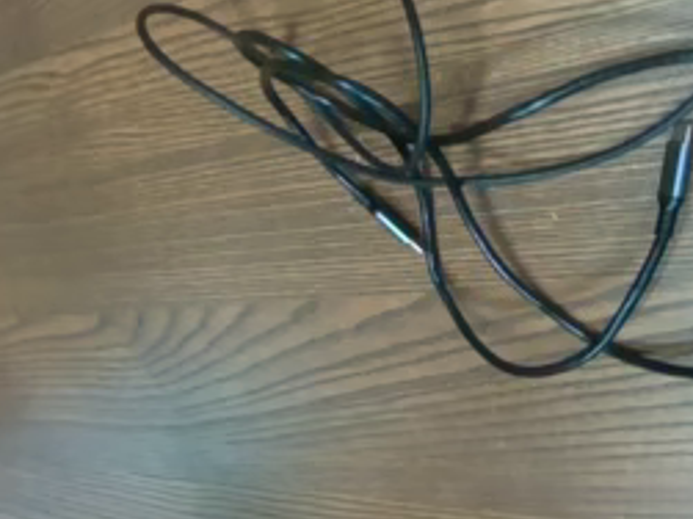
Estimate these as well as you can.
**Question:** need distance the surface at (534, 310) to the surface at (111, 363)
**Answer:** They're about 31.4 centimeters apart.

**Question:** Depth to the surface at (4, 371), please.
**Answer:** I'd say 68.7 centimeters.

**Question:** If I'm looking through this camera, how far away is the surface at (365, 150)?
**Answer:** Its depth is about 41.4 centimeters.

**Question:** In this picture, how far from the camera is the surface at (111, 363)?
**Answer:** Roughly 60.2 centimeters from the viewpoint.

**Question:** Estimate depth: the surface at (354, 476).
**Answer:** Roughly 50.9 centimeters.

